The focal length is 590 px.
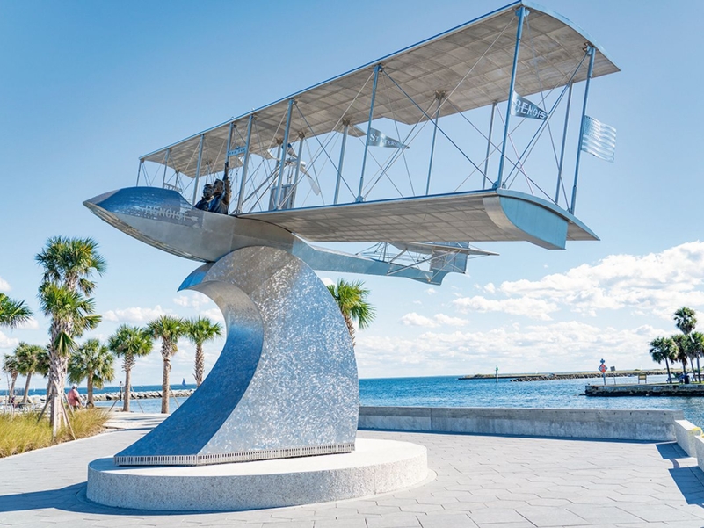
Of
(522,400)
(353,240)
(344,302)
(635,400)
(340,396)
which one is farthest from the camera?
(522,400)

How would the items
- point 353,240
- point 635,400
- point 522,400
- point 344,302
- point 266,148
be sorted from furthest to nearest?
1. point 522,400
2. point 635,400
3. point 344,302
4. point 266,148
5. point 353,240

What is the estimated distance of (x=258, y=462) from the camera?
33.1 ft

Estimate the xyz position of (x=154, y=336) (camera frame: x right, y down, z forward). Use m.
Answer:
(-13.26, 4.83, 39.70)

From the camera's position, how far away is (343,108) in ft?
47.9

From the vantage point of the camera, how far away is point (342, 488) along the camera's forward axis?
8930mm

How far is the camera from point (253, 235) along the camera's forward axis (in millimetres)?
12641

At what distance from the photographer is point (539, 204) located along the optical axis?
10168 millimetres

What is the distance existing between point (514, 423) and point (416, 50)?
1074cm

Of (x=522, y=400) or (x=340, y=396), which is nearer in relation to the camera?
(x=340, y=396)

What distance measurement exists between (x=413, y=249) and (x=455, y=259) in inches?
74.8

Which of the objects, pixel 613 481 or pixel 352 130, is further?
pixel 352 130

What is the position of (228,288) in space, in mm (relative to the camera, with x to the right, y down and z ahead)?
(-2499, 495, 11944)

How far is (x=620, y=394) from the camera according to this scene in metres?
72.1

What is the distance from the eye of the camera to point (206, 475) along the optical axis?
8.70 metres

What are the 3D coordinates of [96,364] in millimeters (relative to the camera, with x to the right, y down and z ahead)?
(-22409, 8773, 51855)

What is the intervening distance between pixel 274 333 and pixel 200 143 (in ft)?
19.8

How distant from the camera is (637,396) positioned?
228 ft

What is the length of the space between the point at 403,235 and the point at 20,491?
8731 millimetres

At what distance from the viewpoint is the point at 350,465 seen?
9.32 metres

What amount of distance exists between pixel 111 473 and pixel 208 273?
3.98 m

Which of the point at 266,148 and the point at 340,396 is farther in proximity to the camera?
the point at 266,148

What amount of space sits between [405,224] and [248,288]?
3434 millimetres
